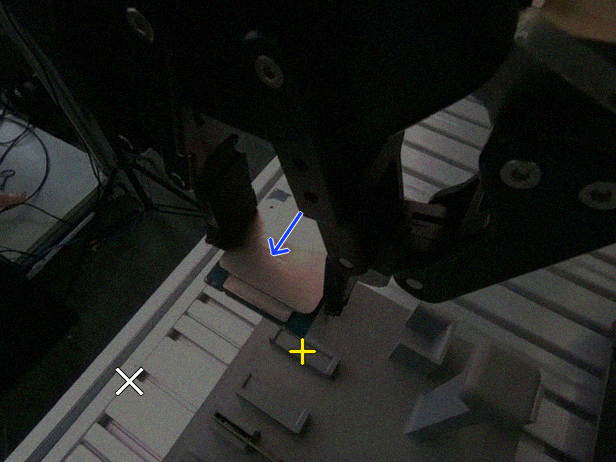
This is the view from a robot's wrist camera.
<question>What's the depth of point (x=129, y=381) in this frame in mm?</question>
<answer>306 mm</answer>
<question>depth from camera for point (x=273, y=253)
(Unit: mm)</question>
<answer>147 mm</answer>
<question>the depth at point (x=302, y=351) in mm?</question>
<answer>305 mm</answer>
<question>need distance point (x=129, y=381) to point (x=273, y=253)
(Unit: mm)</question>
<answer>235 mm</answer>
